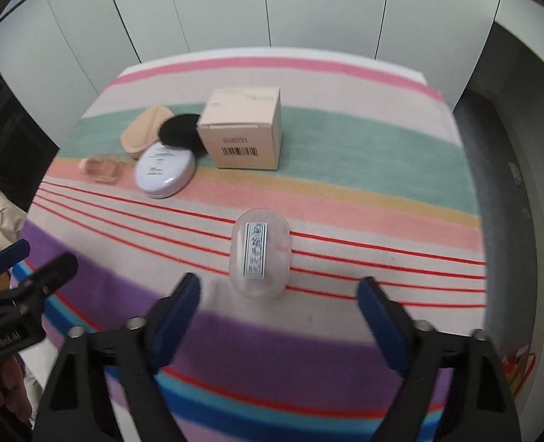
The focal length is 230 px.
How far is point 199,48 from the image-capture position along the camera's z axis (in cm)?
90.2

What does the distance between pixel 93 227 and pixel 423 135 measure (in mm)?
343

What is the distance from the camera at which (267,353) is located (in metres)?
0.126

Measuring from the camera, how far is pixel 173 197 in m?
0.177

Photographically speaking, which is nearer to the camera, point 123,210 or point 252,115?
point 252,115

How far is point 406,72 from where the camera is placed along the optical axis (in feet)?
0.765

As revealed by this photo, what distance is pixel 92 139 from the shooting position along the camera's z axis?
231mm

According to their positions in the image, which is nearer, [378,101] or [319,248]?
[319,248]

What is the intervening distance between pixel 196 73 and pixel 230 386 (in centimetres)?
35.0

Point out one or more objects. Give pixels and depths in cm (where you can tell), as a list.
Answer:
- clear oval case (259, 254)
- cardboard box (244, 128): 13.7 cm
- striped cloth (350, 160): 17.7 cm

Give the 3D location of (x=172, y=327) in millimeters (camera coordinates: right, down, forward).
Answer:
(-39, 42, 77)

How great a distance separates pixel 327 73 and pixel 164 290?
0.932 feet

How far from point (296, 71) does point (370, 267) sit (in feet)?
0.779

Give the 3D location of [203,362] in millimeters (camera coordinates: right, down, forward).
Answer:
(-46, 93, 126)

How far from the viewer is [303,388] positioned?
0.377 feet

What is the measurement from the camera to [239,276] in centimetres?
13.7

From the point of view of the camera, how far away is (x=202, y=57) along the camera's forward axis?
11.02 inches

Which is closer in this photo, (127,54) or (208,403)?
(208,403)
